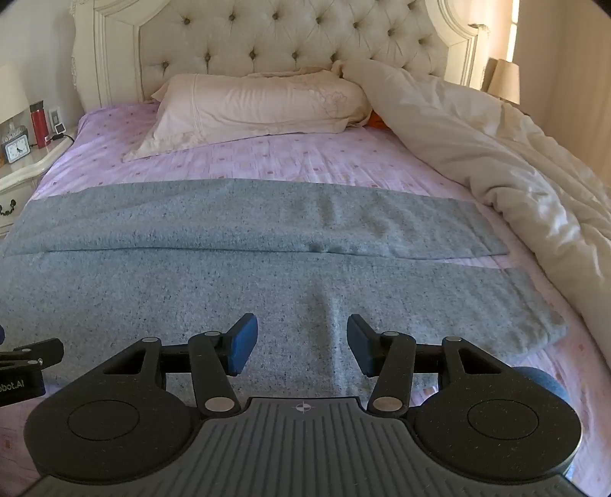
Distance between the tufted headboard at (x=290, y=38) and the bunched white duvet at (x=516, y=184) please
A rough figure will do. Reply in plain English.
That's roughly 0.82 meters.
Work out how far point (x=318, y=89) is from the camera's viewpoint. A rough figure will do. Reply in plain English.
0.64 meters from the camera.
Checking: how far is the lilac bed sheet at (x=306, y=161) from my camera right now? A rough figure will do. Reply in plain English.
The camera is 0.49 meters from the lilac bed sheet at (x=306, y=161).
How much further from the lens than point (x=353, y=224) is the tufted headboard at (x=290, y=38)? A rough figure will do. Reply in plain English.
Looks like 0.40 meters.
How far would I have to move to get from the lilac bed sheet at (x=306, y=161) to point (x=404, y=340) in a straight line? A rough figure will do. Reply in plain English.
0.45 meters
